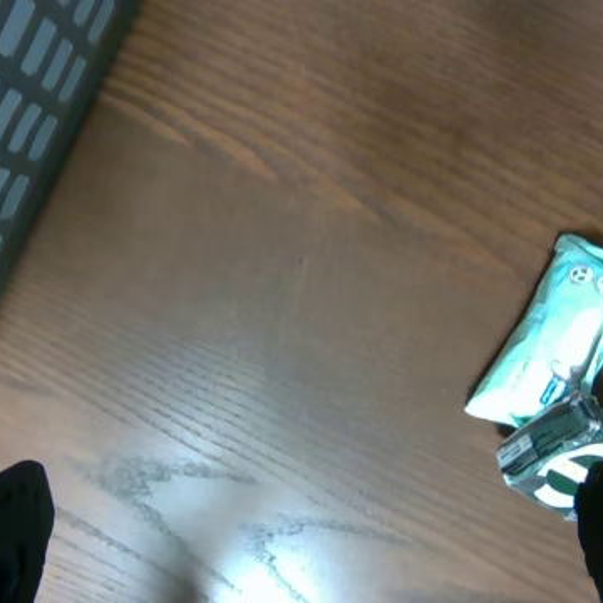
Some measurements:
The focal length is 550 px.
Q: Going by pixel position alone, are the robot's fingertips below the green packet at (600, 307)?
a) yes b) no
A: a)
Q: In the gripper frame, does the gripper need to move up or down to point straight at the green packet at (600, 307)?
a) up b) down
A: b)
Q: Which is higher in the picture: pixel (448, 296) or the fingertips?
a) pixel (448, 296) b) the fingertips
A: a)
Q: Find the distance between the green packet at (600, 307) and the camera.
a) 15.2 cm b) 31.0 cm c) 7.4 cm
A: b)
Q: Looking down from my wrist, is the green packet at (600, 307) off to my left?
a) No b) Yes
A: a)
